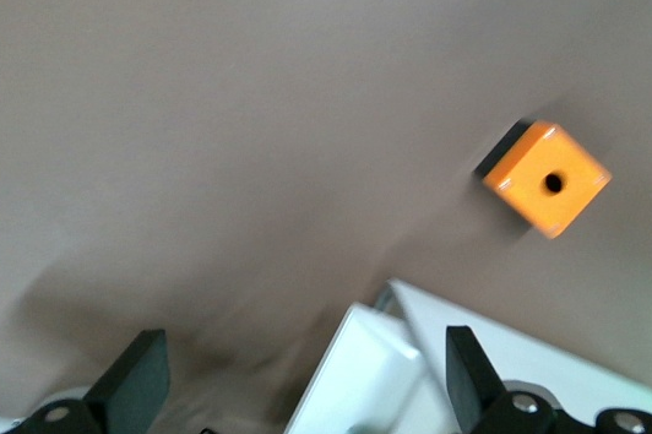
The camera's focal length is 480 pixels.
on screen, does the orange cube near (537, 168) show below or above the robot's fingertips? In the photo, the orange cube near (537, 168) is above the robot's fingertips.
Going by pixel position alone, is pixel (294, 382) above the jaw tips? No.
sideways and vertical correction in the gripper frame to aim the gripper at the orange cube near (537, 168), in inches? You'd move 7.4 inches right and 1.0 inches up.
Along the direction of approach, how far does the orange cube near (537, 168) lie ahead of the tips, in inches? Close to 10.0 inches.
